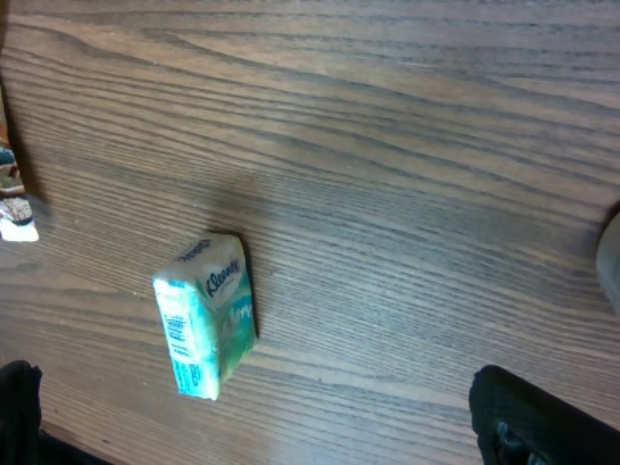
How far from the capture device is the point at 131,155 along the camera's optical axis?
229mm

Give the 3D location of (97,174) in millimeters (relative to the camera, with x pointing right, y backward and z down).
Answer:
(-125, -241, -34)

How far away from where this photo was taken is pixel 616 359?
0.210m

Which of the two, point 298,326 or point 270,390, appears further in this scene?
point 270,390

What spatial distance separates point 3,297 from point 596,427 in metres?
0.379

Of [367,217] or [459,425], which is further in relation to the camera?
[459,425]

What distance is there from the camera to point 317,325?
246mm

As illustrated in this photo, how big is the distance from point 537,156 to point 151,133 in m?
0.180

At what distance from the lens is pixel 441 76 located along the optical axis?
0.176m

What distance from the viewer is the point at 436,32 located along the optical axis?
0.558 ft

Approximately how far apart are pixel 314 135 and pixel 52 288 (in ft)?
0.750

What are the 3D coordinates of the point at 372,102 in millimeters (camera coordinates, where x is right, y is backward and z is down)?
(26, -187, -56)

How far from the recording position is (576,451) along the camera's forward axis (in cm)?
6.9

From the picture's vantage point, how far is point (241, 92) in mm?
199

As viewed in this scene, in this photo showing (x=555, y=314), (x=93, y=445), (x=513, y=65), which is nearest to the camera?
(x=513, y=65)

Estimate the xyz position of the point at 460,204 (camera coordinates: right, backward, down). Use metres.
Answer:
(0.066, -0.197, -0.012)

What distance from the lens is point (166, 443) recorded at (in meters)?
0.336

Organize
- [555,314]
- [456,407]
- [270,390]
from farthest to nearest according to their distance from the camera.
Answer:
[270,390] > [456,407] > [555,314]

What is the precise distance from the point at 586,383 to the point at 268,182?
0.181 metres

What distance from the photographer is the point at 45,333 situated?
1.051ft

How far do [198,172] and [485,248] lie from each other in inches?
5.71

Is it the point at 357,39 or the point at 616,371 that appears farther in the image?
the point at 616,371

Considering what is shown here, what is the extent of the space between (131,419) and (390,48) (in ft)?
1.078
